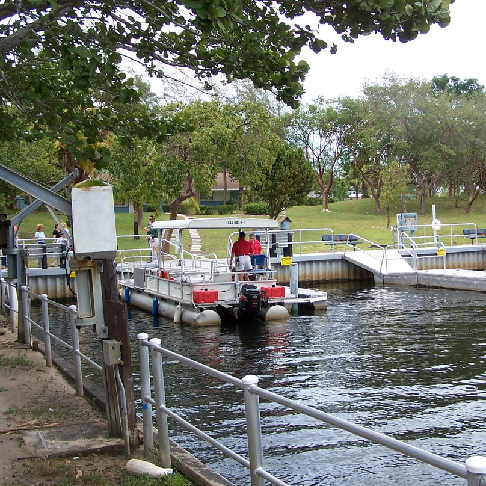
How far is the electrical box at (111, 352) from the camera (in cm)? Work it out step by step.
Edge pixels: (111, 339), (111, 365)
Real size ~ 25.4 cm
Size in pixels = 365 - 339 = 26 px
Focal length ~ 630 px
Depth = focal length * real size / size in pixels = 630 * 25.4 / 26 = 615.5 cm
